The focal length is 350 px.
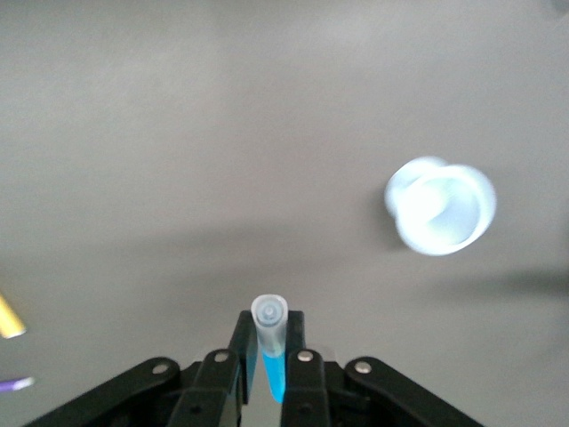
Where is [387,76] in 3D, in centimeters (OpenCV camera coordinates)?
(12.0, -16.6, 40.9)

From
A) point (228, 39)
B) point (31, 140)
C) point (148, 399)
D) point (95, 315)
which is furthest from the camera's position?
point (95, 315)

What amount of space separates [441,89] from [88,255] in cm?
52.7

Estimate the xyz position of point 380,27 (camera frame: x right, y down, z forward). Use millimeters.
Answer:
(109, -218, 396)

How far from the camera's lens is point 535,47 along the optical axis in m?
0.391

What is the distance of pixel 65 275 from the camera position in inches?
20.11

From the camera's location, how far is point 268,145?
44.0 cm

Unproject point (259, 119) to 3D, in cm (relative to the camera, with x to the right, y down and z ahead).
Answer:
(-3.5, -12.0, 43.2)

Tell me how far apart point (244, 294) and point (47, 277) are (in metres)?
0.301

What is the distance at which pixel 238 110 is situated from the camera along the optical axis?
431 mm

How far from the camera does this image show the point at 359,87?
41.5cm

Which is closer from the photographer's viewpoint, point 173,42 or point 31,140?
point 173,42

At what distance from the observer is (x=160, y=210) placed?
0.473 metres

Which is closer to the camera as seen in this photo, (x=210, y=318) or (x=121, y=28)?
(x=121, y=28)

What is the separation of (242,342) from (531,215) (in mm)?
458

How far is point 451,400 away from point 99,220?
58.9cm

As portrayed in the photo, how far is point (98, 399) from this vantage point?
0.096 metres

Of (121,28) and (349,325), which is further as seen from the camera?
(349,325)

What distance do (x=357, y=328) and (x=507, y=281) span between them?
0.215 m

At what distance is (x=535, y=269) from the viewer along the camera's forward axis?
46.1 cm

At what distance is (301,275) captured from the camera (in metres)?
0.485

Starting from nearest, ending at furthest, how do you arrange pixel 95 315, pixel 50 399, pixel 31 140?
pixel 31 140 → pixel 95 315 → pixel 50 399

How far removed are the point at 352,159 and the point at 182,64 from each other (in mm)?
241
